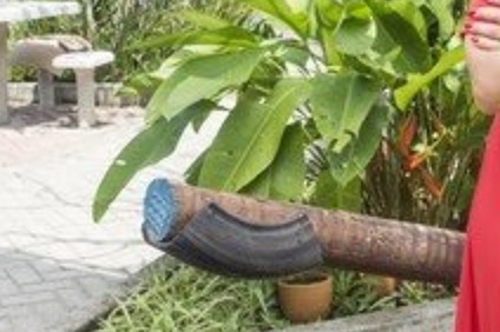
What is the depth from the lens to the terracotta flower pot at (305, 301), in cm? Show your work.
Opposite edges: (277, 298), (333, 298)
Real size across the view ≈ 20.4 cm
Size in the image = 333 - 277 = 56 px
Focal length ≈ 1180 px
Depth = focal length * real size / size in the image = 1180 * 20.4 / 56 = 429.9 cm
